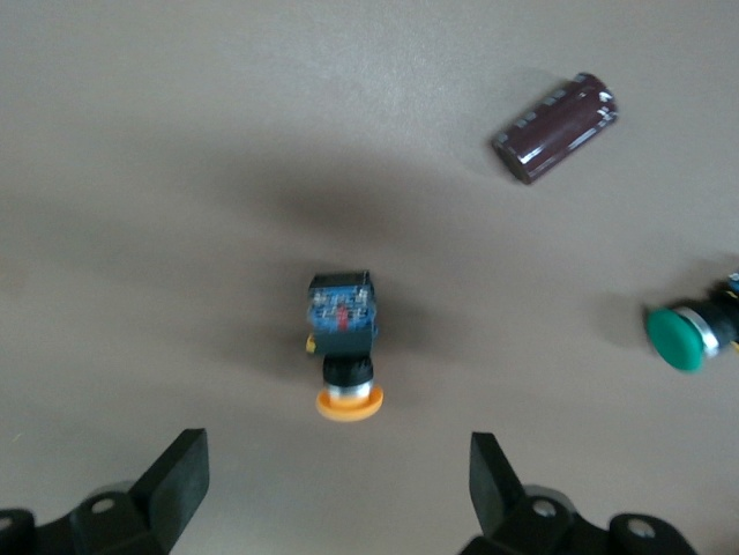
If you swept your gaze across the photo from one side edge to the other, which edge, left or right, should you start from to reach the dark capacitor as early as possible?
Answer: right
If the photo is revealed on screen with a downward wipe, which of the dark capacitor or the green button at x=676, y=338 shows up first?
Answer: the dark capacitor
